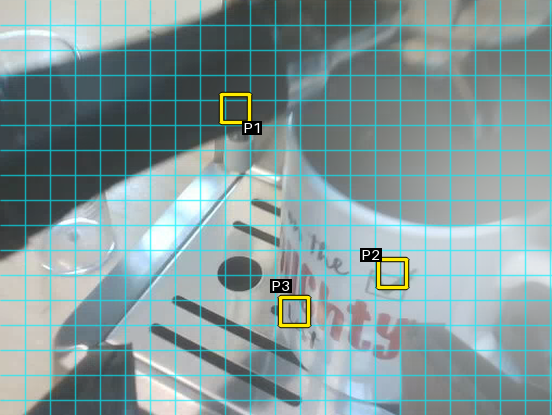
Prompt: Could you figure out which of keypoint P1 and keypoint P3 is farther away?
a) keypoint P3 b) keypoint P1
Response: a

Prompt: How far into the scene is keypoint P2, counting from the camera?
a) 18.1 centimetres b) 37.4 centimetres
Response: a

